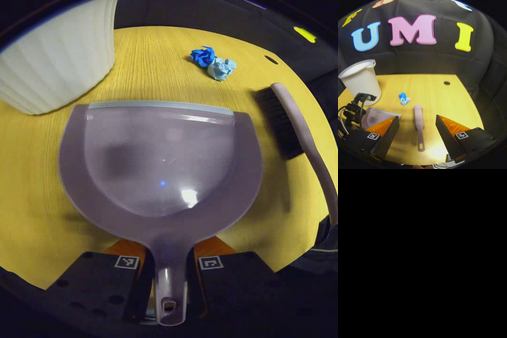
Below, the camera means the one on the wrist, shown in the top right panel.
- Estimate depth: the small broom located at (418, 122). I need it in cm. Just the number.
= 26.9
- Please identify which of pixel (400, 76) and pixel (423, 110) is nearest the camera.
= pixel (423, 110)
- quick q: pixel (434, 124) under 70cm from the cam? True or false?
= true
